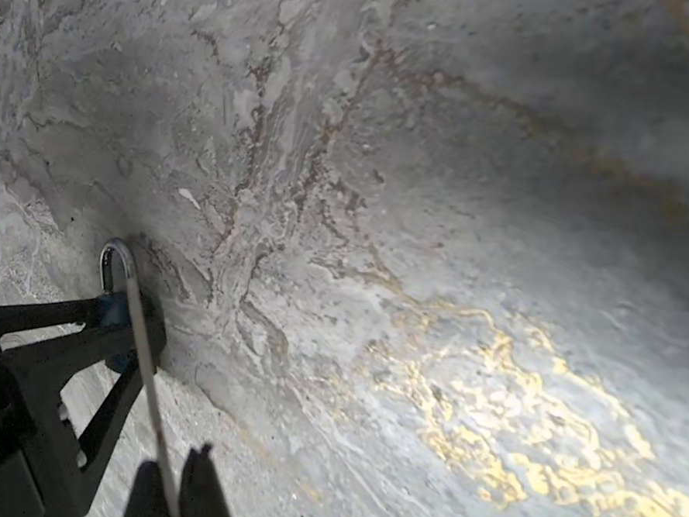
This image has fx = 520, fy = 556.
Q1. Let me know the depth of the spot at (285, 253).
1. 102 mm
2. 185 mm
A1. 2.

Q2. Order the spot at (184, 90) and the spot at (411, 220) by distance to the camera: which is closest?
1. the spot at (184, 90)
2. the spot at (411, 220)
A2. 2.

Q3. Can you tell how far the spot at (470, 147) is from the camera?
1. 210 mm
2. 144 mm
A3. 2.

Q4. How far off is the spot at (532, 312) from whoever took this picture?
1. 99 mm
2. 145 mm
A4. 2.

Q5. How far off is the spot at (132, 380) from whoever took this picture?
1. 337 mm
2. 221 mm
A5. 2.

